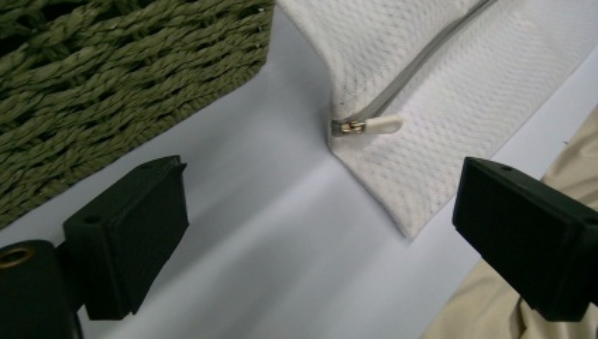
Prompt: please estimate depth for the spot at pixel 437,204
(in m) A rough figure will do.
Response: roughly 0.17 m

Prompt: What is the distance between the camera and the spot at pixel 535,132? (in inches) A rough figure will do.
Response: roughly 8 in

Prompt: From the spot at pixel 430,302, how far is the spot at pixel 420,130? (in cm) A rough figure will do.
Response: roughly 9 cm

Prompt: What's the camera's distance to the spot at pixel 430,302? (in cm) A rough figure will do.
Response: roughly 15 cm

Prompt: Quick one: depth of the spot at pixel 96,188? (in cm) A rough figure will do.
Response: roughly 13 cm

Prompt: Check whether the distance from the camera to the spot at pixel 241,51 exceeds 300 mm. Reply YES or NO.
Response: NO

